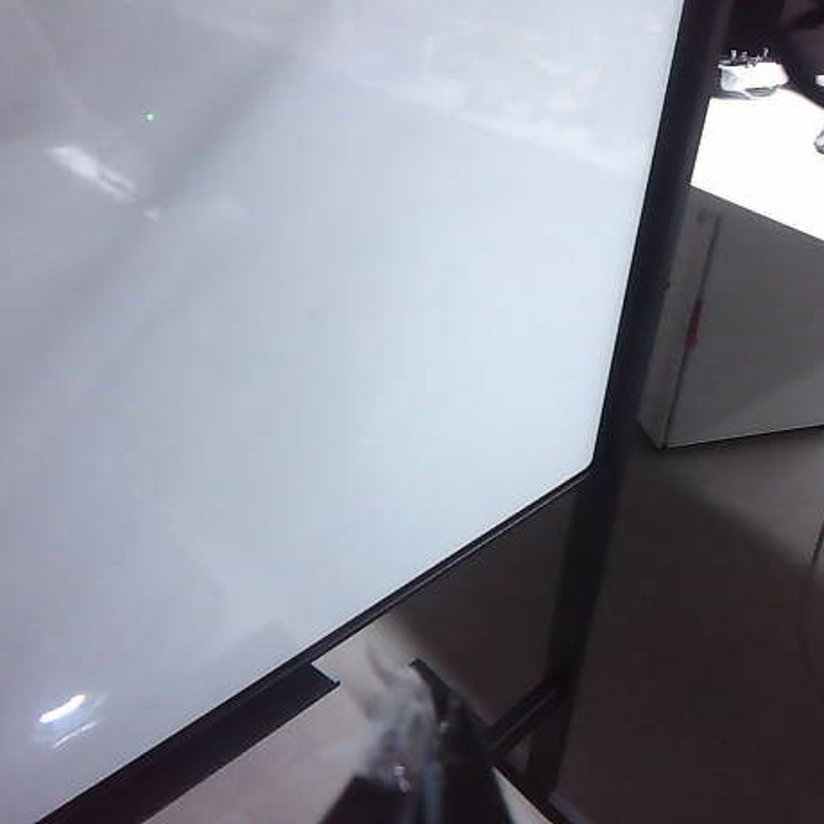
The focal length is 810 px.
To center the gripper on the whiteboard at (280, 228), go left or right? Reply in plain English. Confirmed: left.
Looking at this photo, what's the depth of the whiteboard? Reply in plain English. It's roughly 39.8 cm from the lens.
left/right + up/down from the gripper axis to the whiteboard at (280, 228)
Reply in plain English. You'd move 10.8 cm left and 4.2 cm down.
